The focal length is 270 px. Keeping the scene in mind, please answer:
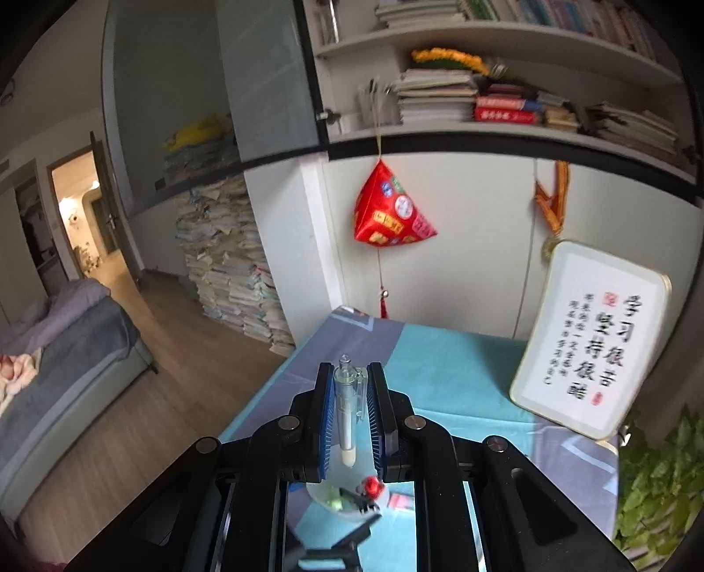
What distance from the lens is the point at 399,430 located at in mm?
78

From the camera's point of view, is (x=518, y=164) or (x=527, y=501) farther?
(x=518, y=164)

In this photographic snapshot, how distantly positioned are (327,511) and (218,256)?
123.7cm

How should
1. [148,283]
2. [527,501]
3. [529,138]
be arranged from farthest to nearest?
[148,283], [529,138], [527,501]

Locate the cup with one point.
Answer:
[348,493]

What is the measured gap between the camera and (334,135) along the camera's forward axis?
0.610 m

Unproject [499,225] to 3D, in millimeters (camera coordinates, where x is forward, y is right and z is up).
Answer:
(515, 329, 167)

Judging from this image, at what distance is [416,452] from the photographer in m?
0.070

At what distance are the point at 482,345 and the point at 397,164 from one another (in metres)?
0.426

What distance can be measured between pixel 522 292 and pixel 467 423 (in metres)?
0.404

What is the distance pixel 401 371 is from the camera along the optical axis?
1.402 ft

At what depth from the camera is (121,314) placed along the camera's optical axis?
3.462 ft

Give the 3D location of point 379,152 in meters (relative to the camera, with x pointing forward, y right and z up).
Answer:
(0.545, 0.066, 0.334)

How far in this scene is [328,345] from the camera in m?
0.510

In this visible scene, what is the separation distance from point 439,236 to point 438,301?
7.28 inches

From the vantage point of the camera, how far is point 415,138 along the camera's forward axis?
518 mm

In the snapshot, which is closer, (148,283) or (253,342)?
(253,342)

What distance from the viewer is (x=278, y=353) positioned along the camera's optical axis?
128.1 cm

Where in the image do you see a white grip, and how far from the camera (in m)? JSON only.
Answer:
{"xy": [346, 418], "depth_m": 0.127}
